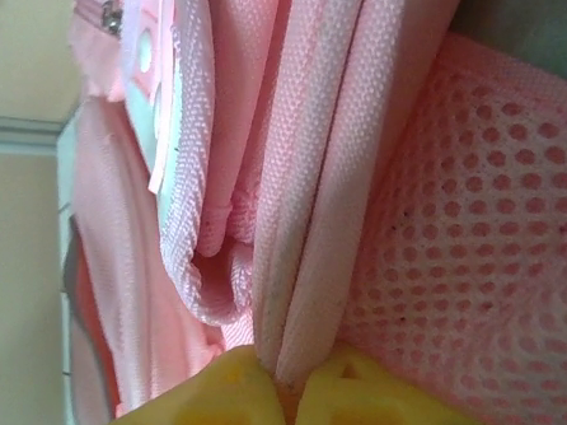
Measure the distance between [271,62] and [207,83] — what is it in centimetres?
1.3

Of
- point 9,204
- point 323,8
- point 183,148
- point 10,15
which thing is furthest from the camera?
point 9,204

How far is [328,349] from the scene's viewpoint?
8.7cm

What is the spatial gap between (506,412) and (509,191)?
37mm

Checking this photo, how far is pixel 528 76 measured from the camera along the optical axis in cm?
7.3

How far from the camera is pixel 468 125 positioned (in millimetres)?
79

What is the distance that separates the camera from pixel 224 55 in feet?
0.320

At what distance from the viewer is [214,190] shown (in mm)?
103

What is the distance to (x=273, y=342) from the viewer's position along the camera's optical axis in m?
0.089

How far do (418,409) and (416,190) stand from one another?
0.114ft

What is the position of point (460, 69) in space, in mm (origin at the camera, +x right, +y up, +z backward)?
(28, 23, -79)

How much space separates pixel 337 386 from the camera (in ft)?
0.268

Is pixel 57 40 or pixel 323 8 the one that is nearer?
pixel 323 8

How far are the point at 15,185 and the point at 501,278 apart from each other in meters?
0.723

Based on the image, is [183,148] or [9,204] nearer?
[183,148]

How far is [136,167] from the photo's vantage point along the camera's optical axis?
0.178 metres

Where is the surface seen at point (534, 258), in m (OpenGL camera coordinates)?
(0.039, -0.007, -0.079)
